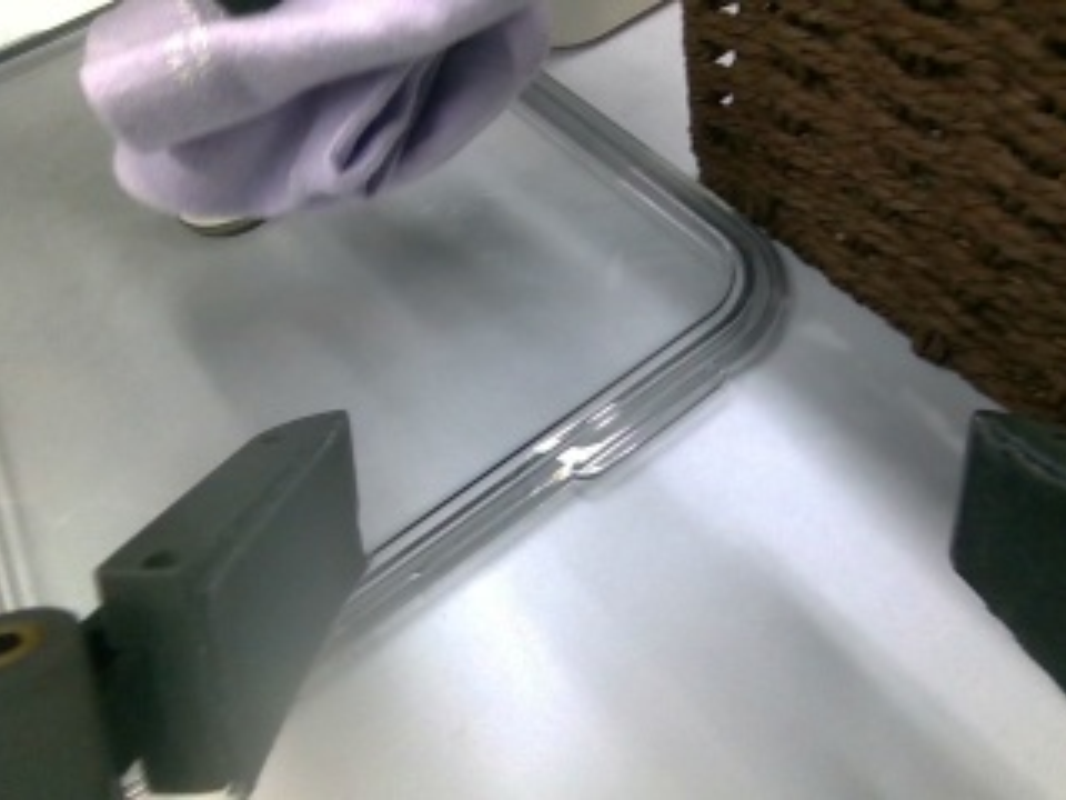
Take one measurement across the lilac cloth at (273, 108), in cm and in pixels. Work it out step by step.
Physical size ≈ 7.9 cm
Opposite edges: (94, 108), (504, 108)
Size in pixels = 504 - 94 = 410 px
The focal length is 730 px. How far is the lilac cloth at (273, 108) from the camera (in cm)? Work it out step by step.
Depth = focal length · physical size / size in pixels = 730 · 7.9 / 410 = 14.1 cm
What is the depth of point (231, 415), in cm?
18.0
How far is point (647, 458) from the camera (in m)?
0.159
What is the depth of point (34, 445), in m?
0.183
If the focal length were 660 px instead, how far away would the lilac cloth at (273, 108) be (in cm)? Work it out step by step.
Depth = focal length · physical size / size in pixels = 660 · 7.9 / 410 = 12.7 cm
